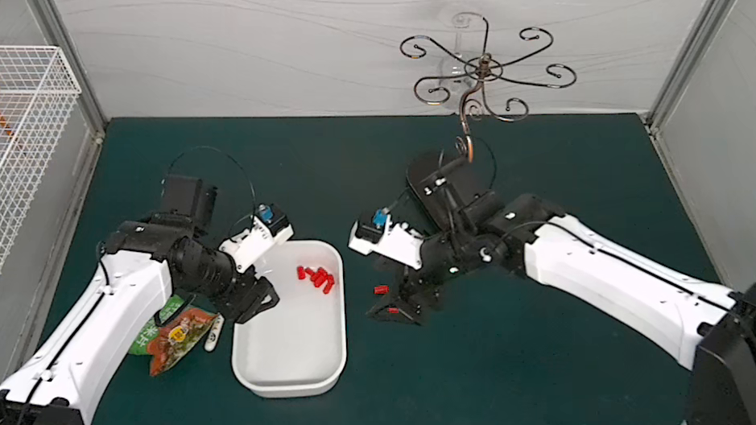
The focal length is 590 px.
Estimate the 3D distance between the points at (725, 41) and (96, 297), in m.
1.114
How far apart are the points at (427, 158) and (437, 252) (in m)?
0.452
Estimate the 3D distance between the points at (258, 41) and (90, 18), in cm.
30.4
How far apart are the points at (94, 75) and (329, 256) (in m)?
0.616
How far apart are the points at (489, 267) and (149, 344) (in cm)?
52.4
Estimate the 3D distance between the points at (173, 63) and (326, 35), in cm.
31.1
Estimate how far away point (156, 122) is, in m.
1.274
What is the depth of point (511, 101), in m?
0.792
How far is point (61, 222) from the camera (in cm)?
113.1
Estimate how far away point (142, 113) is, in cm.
125.5
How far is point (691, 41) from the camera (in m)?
1.107
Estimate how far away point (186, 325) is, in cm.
89.9
